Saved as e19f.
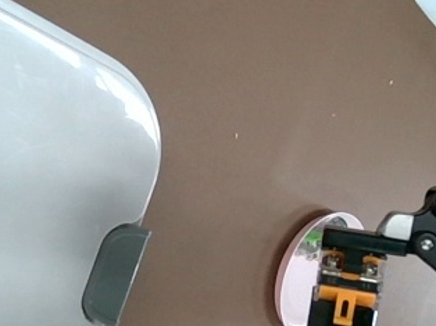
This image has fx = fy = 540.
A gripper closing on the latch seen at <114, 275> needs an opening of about 2.6 cm.
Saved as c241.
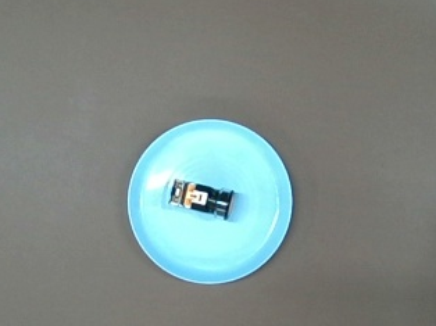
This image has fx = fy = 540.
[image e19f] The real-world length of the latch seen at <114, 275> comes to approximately 6.4 cm.
